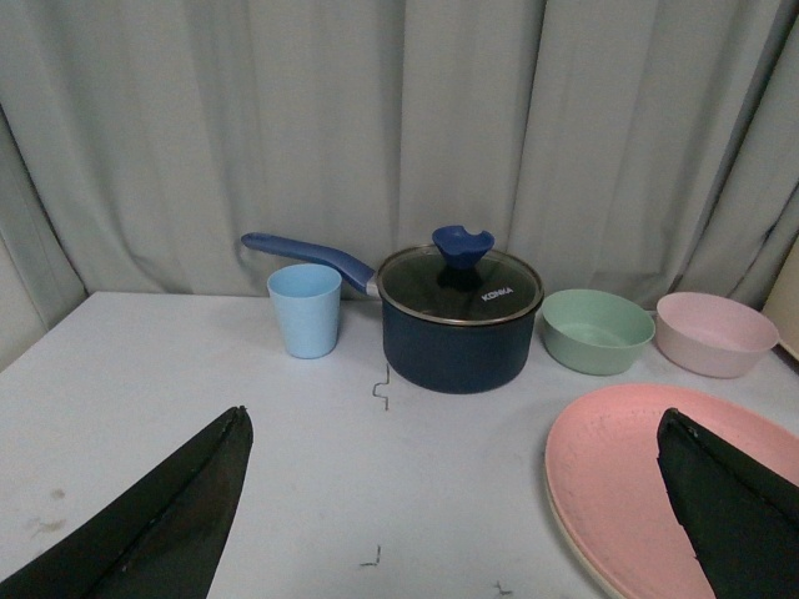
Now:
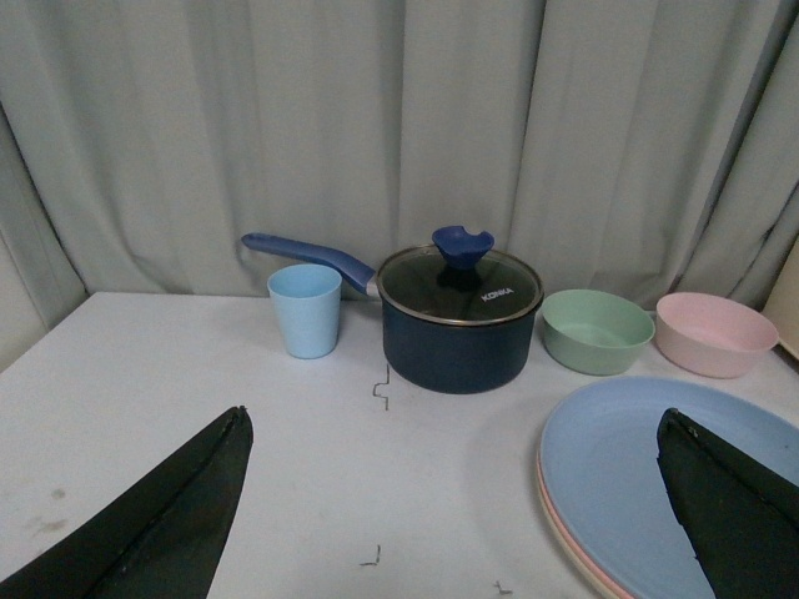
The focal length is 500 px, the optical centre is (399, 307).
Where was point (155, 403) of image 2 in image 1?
[155, 403]
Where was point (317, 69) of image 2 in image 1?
[317, 68]
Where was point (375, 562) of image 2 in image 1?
[375, 562]
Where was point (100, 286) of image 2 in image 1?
[99, 286]
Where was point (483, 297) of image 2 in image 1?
[483, 297]
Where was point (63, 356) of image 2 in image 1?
[62, 356]
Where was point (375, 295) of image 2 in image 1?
[375, 294]
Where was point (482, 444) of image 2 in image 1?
[482, 445]
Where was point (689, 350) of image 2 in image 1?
[690, 349]
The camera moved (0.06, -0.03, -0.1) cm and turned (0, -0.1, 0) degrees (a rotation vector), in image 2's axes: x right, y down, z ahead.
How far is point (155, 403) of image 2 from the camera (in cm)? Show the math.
In image 1: (155, 403)
Lens distortion: small
Corrected for the turn = (155, 403) rotated by (0, 0.1, 0) degrees = (156, 403)
Disparity in x = 156 - 155 = 1 px, too small to triangulate
Depth by eye: about 48.4 cm
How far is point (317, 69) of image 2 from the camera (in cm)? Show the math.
In image 1: (317, 68)
Lens distortion: small
Corrected for the turn = (317, 68) rotated by (0, 0.1, 0) degrees = (318, 68)
Disparity in x = 318 - 317 = 1 px, too small to triangulate
Depth by eye: about 47.4 cm
